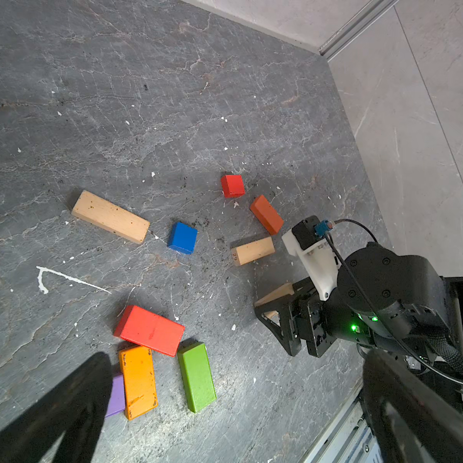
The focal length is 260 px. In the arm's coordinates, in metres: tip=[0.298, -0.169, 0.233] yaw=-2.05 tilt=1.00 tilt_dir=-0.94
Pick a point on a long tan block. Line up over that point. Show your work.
Long tan block: at (110, 216)
Going straight down, the gripper lands at: (111, 346)
Error right in the image ≈ -0.023 m
Error up in the image ≈ 0.121 m
Image right, in the arm's axes = (cos(yaw), sin(yaw)) = (cos(-2.05), sin(-2.05)) = (-0.461, -0.887)
Image up, in the arm's axes = (-sin(yaw), cos(yaw)) = (0.887, -0.461)
Move = error right × image right + error up × image up = -0.023 × (-0.461, -0.887) + 0.121 × (0.887, -0.461) = (0.118, -0.035) m
New position = tip + move = (0.298, -0.169) + (0.118, -0.035) = (0.416, -0.204) m
Distance to move = √(0.118² + (-0.035)²) = 0.123 m
Already lined up (within 0.02 m)? 0.123 ≥ 0.02, so no
